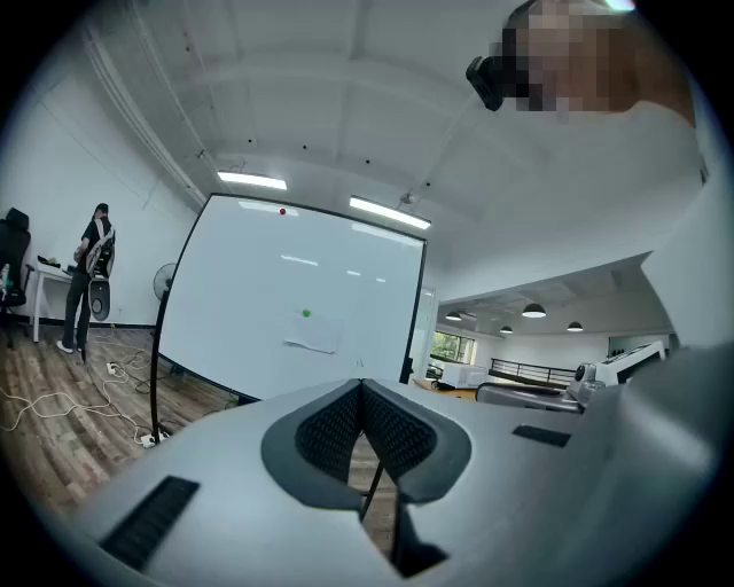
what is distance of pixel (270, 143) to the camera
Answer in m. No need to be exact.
Approximately 2.13 metres.

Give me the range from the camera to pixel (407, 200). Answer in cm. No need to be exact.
204 centimetres from the camera.

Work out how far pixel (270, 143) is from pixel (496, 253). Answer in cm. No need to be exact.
Around 430 centimetres, point to point.

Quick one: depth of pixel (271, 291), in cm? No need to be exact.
Close to 64 centimetres.

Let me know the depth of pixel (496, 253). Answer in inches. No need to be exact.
101 inches.

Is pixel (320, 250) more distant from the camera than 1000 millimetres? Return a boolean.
false

